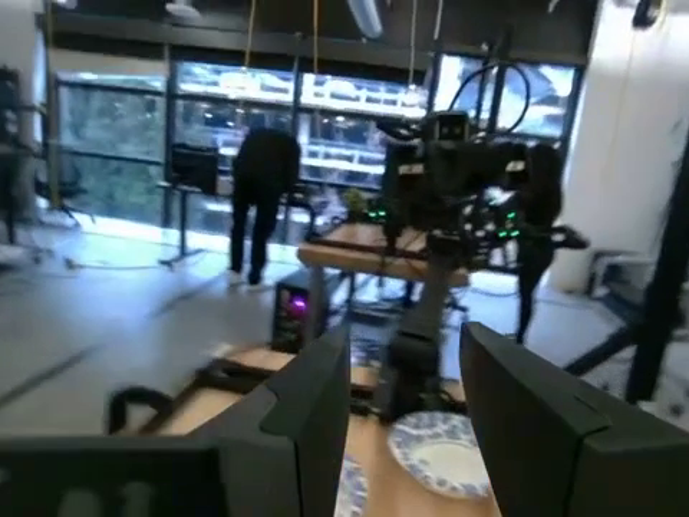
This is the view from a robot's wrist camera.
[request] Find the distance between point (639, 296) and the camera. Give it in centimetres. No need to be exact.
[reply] 286
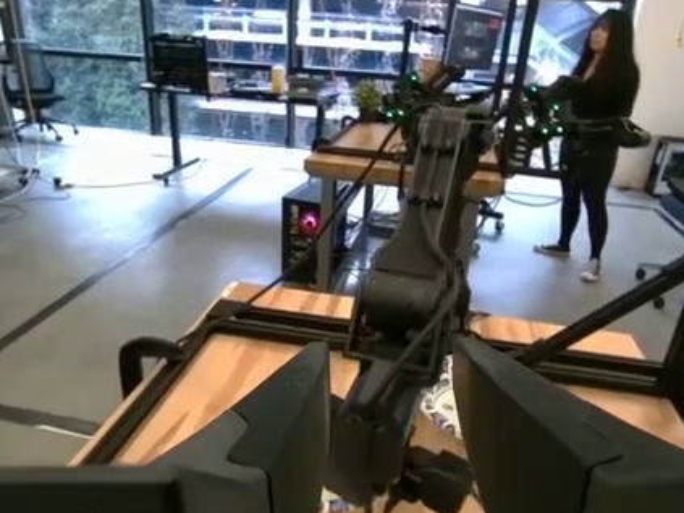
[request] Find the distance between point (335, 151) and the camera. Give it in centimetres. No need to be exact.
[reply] 228
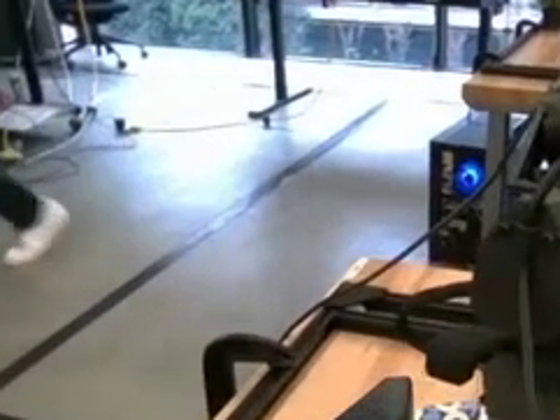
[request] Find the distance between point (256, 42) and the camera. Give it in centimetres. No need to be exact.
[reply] 555
